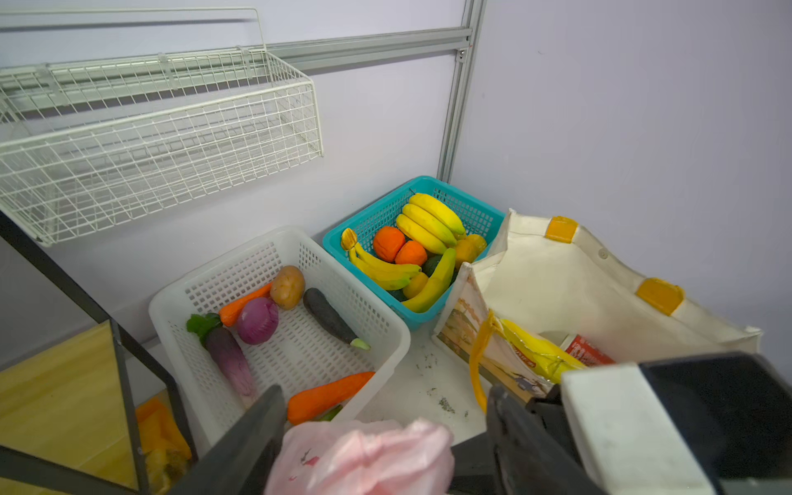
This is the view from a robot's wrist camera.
Which side of the image should the onion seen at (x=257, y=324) move toward to become horizontally centred?
(A) left
(B) right

(B)

Quick check: is the eggplant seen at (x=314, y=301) more than 100 centimetres away from the fingertips on the gripper, as the crow flies?
(A) No
(B) Yes

(A)

Spatially speaking, is the white basket seen at (x=303, y=358) on the right-hand side of the gripper?
(A) Yes
(B) No

(B)

